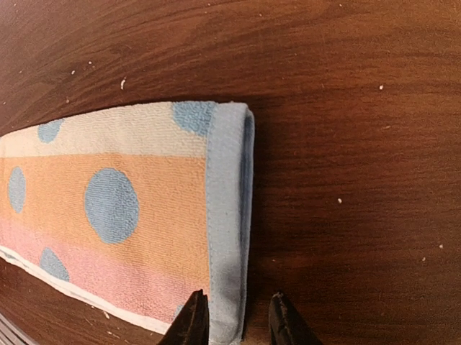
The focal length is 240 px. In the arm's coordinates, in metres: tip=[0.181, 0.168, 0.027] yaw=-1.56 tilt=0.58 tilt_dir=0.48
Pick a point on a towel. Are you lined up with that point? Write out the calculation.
Towel: at (125, 200)
Spot straight below the gripper: (243, 294)
Offset right in the picture ≈ -0.064 m
Offset up in the picture ≈ 0.043 m
Picture right, in the arm's axes = (cos(yaw), sin(yaw)) = (cos(-1.56), sin(-1.56)) = (0.011, -1.000)
Picture up, in the arm's axes = (-sin(yaw), cos(yaw)) = (1.000, 0.011)
Move = offset right × picture right + offset up × picture up = -0.064 × (0.011, -1.000) + 0.043 × (1.000, 0.011) = (0.042, 0.064) m
Goal = tip + move = (0.181, 0.168) + (0.042, 0.064) = (0.223, 0.232) m
Length of the move = √(0.042² + 0.064²) = 0.077 m
Lined up (within 0.02 m)? 0.077 ≥ 0.02, so no
